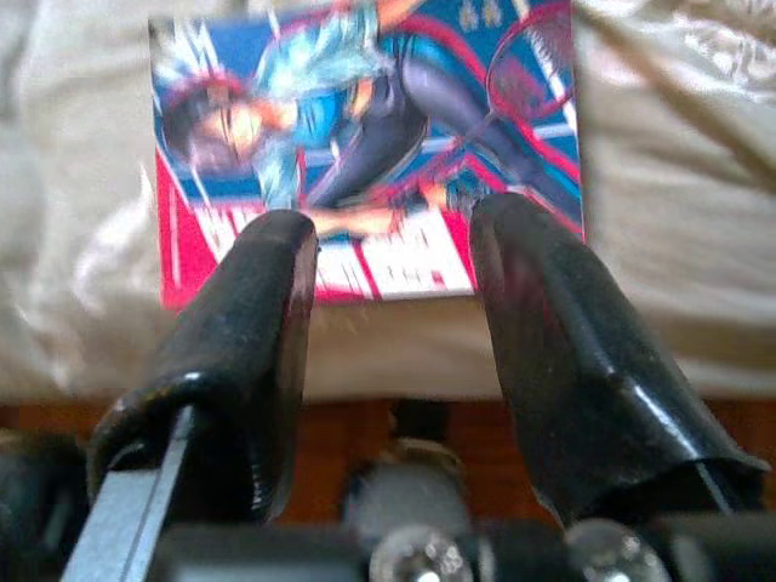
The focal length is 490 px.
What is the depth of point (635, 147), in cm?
23.0
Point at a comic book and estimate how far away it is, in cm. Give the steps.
Position in the image: (372, 118)
Endpoints: (157, 160), (576, 139)
Apparent size = sqrt((576 - 157)**2 + (160 - 139)**2) = 420 px
Real size ~ 21.2 cm
Distance from the camera = focal length * real size / apparent size = 490 * 21.2 / 420 = 24.7 cm
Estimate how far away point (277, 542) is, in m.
0.05
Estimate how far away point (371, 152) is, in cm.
24.4
